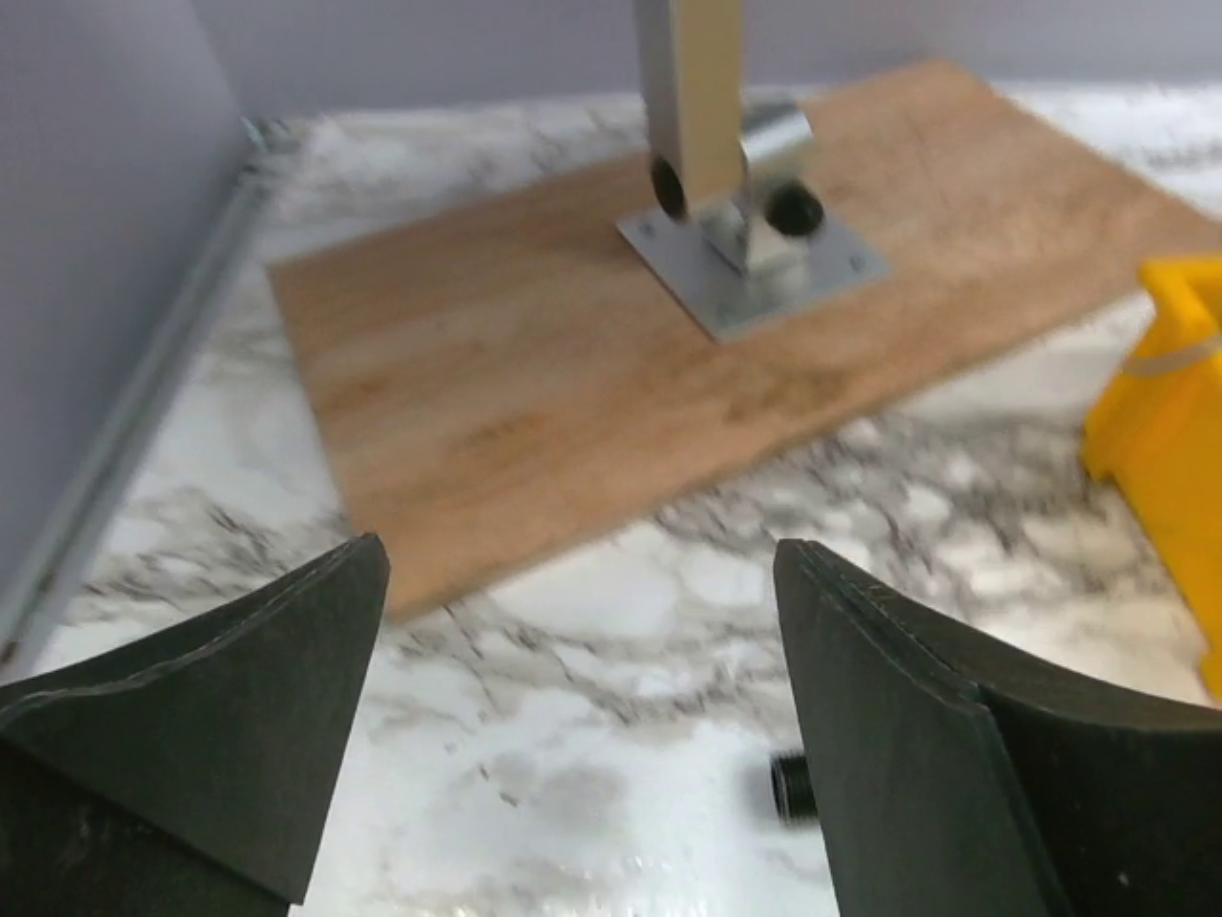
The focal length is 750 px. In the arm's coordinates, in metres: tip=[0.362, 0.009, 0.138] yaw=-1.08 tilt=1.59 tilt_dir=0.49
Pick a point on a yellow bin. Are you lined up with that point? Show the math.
Yellow bin: at (1156, 419)
Where the gripper would land if lowered vertically: (610, 767)
Gap right in the image ≈ 0.195 m
Gap up in the image ≈ 0.100 m
Image right, in the arm's axes = (cos(yaw), sin(yaw)) = (cos(-1.08), sin(-1.08)) = (0.471, -0.882)
Image up, in the arm's axes = (-sin(yaw), cos(yaw)) = (0.882, 0.471)
Move = gap right × image right + gap up × image up = 0.195 × (0.471, -0.882) + 0.100 × (0.882, 0.471) = (0.180, -0.125) m
New position = tip + move = (0.362, 0.009) + (0.180, -0.125) = (0.542, -0.116) m
Distance to move = √(0.180² + (-0.125)²) = 0.219 m
Lined up (within 0.02 m)? 0.219 ≥ 0.02, so no
